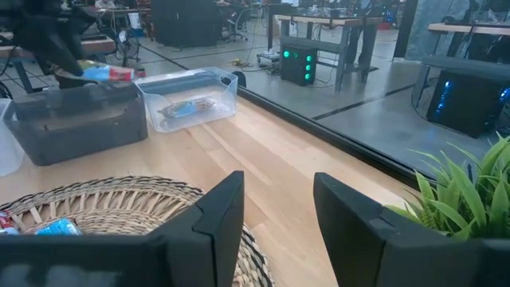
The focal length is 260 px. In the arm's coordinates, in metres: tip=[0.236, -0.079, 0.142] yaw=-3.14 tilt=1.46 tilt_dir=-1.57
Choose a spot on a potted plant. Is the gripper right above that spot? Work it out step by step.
Potted plant: pixel (461, 198)
Spot straight below the gripper: below the image
Offset right in the image: about 0.101 m
Offset up in the image: about 0.019 m
Image right, in the arm's axes = (cos(yaw), sin(yaw)) = (cos(-3.14), sin(-3.14)) = (-1.000, -0.002)
Image up, in the arm's axes = (-sin(yaw), cos(yaw)) = (0.002, -1.000)
Move = offset right * image right + offset up * image up = 0.101 * (-1.000, -0.002) + 0.019 * (0.002, -1.000) = (-0.101, -0.019) m
New position = tip + move = (0.236, -0.079) + (-0.101, -0.019) = (0.135, -0.098) m
Length of the move = sqrt((-0.101)^2 + (-0.019)^2) = 0.103 m
Lined up (within 0.02 m)? 0.103 >= 0.02, so no
